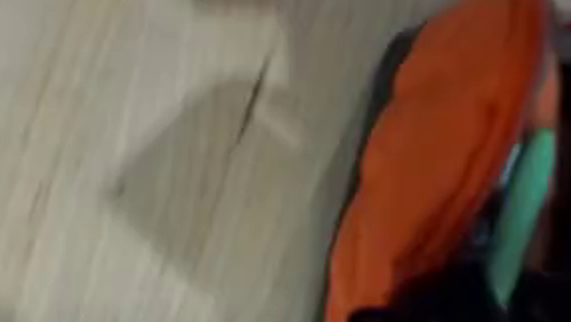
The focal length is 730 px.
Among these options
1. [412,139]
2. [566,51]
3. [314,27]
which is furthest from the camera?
[314,27]

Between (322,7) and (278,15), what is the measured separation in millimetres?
15

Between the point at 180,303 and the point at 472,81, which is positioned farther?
the point at 180,303

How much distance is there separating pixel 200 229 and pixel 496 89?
0.413ft

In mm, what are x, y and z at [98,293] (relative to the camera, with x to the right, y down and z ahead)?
(-68, 48, 266)

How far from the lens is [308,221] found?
0.264 metres

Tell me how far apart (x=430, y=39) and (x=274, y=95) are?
0.067m

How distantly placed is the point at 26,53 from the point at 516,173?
6.60 inches

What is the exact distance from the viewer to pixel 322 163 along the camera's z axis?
0.860 feet

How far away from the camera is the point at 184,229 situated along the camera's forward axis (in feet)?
0.865

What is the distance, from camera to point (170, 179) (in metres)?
0.261

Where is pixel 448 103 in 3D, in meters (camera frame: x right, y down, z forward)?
(0.043, -0.015, 0.191)

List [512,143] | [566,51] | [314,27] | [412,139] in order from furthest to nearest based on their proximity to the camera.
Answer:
[314,27]
[566,51]
[412,139]
[512,143]

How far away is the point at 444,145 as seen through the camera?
18.5cm

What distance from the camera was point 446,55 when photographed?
0.202m

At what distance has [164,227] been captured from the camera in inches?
10.37

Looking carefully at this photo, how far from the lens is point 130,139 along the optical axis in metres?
0.259

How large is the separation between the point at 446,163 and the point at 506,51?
0.103ft

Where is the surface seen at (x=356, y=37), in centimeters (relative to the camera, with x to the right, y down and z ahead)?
(2.5, -4.3, 25.7)

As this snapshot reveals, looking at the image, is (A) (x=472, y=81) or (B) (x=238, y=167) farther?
(B) (x=238, y=167)

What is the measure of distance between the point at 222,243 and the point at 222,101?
2.00 inches

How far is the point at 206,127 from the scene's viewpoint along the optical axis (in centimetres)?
25.9

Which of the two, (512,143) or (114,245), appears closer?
(512,143)
